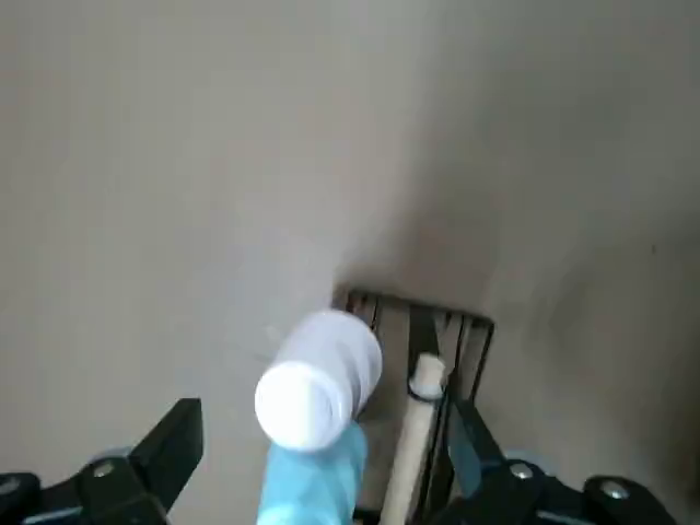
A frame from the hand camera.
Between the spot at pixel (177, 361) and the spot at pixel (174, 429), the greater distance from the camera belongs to the spot at pixel (177, 361).
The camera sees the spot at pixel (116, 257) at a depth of 42.4 cm.
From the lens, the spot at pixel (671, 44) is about 33.4 cm away.
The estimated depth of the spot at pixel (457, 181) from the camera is 37.0 cm.
